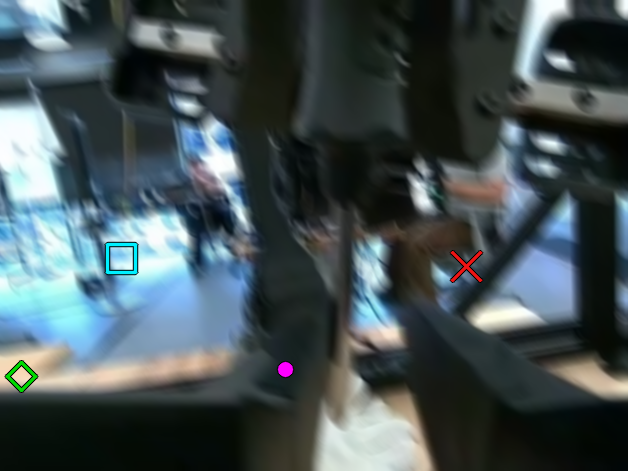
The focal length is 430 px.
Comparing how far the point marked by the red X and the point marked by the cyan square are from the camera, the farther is the point marked by the cyan square.
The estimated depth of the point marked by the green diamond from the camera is 0.691 metres.
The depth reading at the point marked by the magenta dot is 0.066 metres.
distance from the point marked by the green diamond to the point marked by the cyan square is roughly 3.825 metres
